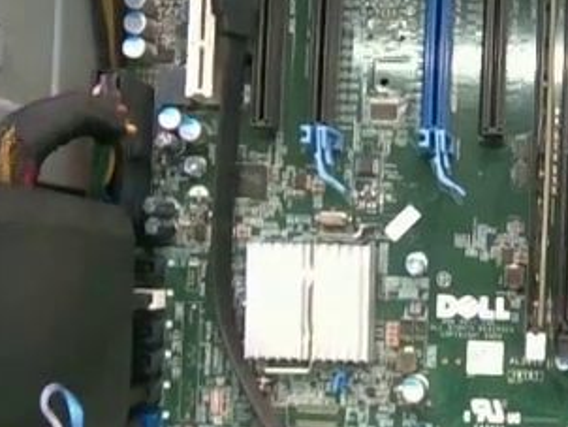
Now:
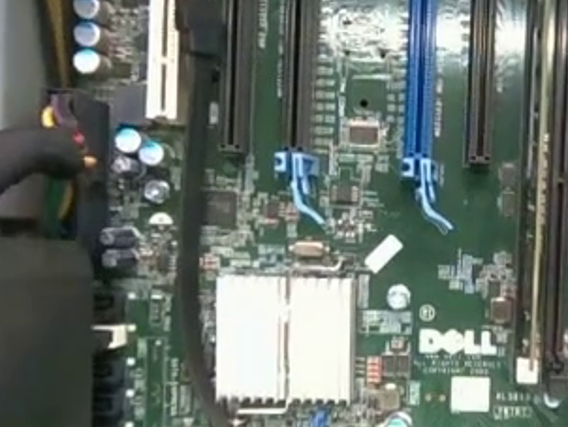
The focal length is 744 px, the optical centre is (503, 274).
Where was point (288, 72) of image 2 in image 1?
[315, 53]
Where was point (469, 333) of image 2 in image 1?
[483, 299]
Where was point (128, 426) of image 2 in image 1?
[166, 385]
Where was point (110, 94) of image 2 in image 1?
[154, 78]
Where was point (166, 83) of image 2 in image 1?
[203, 64]
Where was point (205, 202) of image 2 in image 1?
[238, 175]
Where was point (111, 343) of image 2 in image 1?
[151, 305]
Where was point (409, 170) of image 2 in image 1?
[424, 140]
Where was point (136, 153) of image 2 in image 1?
[176, 129]
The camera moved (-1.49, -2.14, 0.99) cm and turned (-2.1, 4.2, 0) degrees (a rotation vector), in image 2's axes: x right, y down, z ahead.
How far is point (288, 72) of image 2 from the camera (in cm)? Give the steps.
Same point in image 1: (315, 53)
Lens distortion: small
Corrected for the turn = (315, 53) rotated by (2.1, -4.2, 0) degrees = (253, 18)
Shift in y = 18 − 72 = -54 px
Pixels from centre = 18 − 274 = -256 px
Depth = (focal length × move down − pixels from centre × move ahead) / shift = (744 × (-2.14) − (-256) × 0.99) / (-54) = (-1592.16 − (-253.44)) / (-54) = -1338.72 / (-54) = 24.8 cm
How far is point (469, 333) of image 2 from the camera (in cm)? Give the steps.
Same point in image 1: (483, 299)
Lens distortion: small
Corrected for the turn = (483, 299) rotated by (2.1, -4.2, 0) degrees = (428, 272)
Shift in y = 272 − 333 = -61 px
Pixels from centre = 272 − 274 = -2 px
Depth = (focal length × move down − pixels from centre × move ahead) / shift = (744 × (-2.14) − (-2) × 0.99) / (-61) = (-1592.16 − (-1.98)) / (-61) = -1590.18 / (-61) = 26.1 cm
